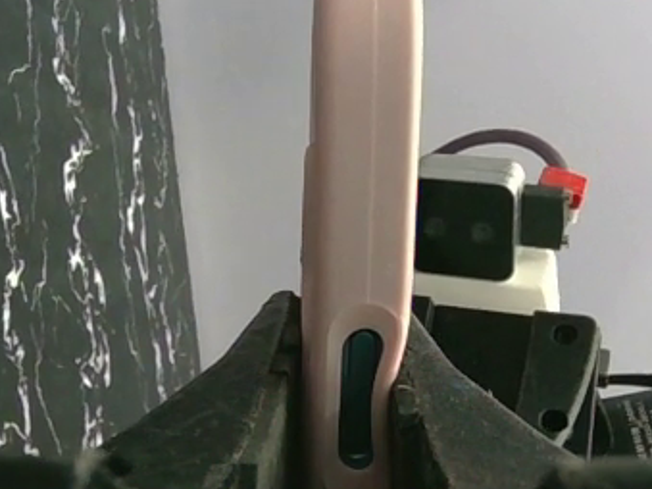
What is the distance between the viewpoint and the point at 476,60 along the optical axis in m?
0.79

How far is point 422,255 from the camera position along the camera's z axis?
0.31 m

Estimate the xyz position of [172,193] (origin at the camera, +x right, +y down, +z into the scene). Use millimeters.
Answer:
(-139, -47, 759)

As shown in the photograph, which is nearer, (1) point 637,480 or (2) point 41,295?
(1) point 637,480

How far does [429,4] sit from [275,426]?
2.493 ft

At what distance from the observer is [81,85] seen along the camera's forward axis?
580mm

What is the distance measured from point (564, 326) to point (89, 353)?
0.35 meters

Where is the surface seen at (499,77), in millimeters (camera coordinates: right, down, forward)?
(167, -160, 789)

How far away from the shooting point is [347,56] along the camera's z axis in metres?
0.10

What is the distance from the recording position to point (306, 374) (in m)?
0.10

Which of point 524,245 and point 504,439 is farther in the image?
point 524,245

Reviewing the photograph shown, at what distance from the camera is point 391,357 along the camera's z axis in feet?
0.34

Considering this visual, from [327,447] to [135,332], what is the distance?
1.772 ft

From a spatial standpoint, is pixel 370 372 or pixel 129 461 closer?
pixel 129 461

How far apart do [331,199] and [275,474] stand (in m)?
0.03

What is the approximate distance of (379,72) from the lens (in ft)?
0.33

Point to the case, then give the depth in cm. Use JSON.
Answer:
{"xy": [366, 133], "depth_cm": 10.1}

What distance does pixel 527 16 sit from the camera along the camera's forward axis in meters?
0.79
